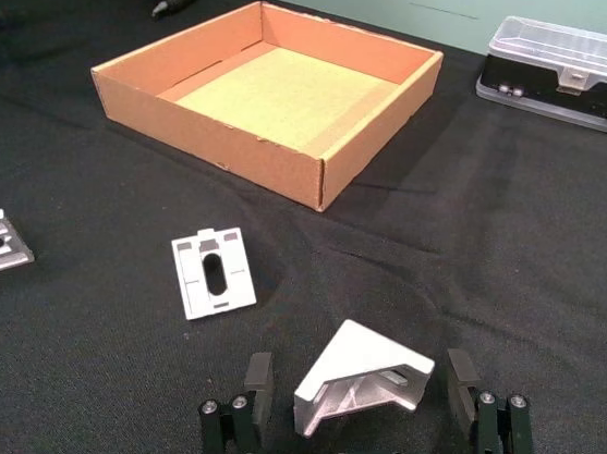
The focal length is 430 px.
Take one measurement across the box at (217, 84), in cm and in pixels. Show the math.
Real span ~ 21.8 cm
Opposite edges: (120, 57), (392, 135)
Span in pixels = sqrt((392 - 120)**2 + (135 - 57)**2) = 283 px
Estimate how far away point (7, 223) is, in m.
0.209
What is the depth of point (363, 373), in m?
0.149
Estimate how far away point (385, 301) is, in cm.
22.8
